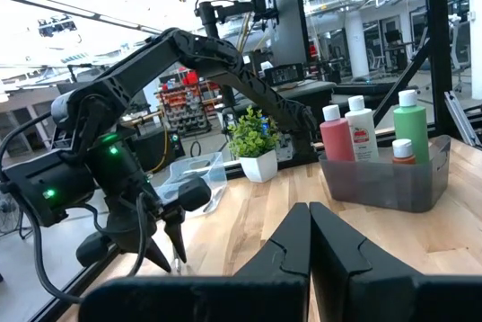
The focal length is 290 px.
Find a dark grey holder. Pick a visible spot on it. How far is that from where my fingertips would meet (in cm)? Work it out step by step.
Where the fingertips would meet: pixel (308, 213), depth ≈ 11.0 cm
Dark grey holder: pixel (403, 187), depth ≈ 43.3 cm
Ahead = object depth - fingertip depth = 43.3 - 11.0 = 32.3 cm
Right of the fingertips ≈ 17.2 cm
Down from the fingertips ≈ 1.8 cm
Total distance = sqrt(ahead^2 + right^2 + down^2) = sqrt(32.3^2 + 17.2^2 + 1.8^2) = 36.6 cm
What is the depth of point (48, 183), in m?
0.32
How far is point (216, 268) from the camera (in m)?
0.42
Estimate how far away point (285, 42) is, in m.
1.10
